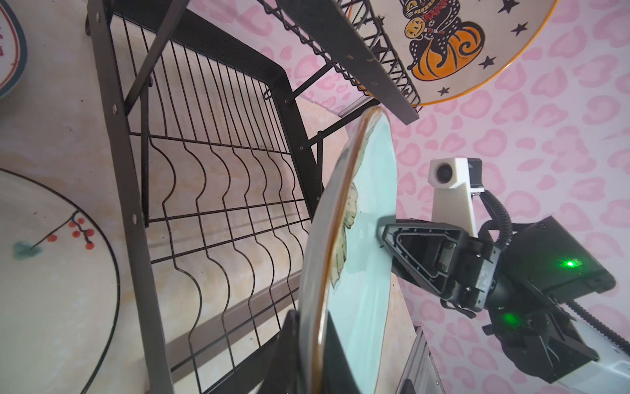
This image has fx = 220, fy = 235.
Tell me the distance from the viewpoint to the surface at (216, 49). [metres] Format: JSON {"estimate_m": 0.338}
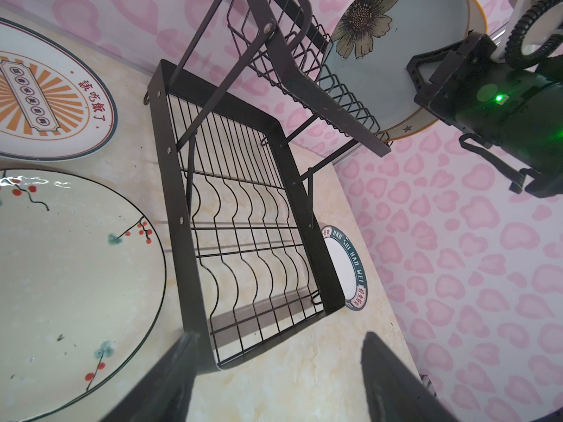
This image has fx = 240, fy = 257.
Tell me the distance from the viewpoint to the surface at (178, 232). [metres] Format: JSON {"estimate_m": 0.283}
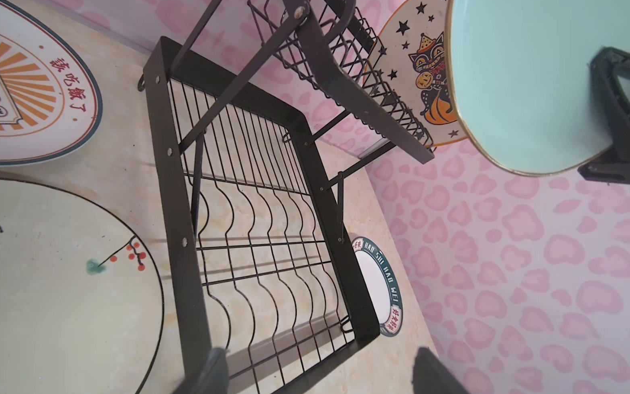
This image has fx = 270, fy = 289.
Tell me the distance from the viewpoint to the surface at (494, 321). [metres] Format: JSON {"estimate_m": 0.692}
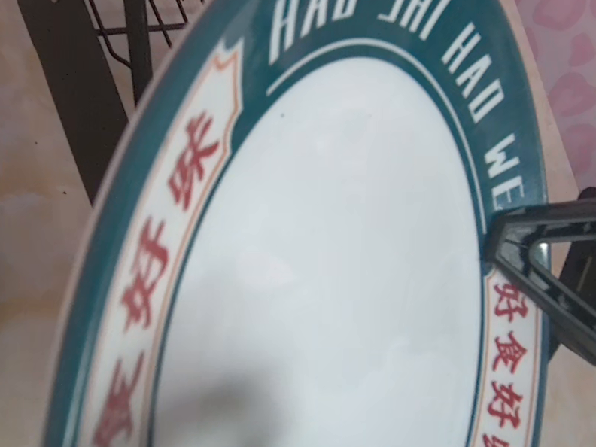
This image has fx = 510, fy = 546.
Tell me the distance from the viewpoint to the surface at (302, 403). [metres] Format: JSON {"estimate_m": 0.124}
